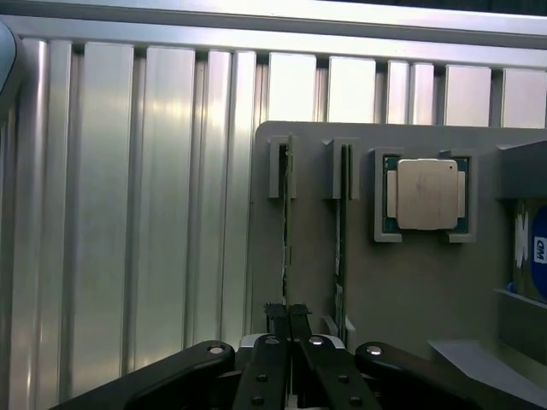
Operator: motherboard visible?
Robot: no
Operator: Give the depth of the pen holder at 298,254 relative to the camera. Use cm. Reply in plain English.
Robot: I can't tell, because I don't see any pen holder.
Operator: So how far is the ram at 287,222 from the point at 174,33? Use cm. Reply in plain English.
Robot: approx 14.3 cm
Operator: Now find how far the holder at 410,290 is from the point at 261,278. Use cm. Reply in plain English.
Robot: approx 9.6 cm
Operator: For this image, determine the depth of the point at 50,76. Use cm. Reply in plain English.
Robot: Approximately 21.3 cm.
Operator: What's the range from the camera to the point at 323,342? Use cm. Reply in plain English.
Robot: The camera is 10.9 cm from the point at 323,342.
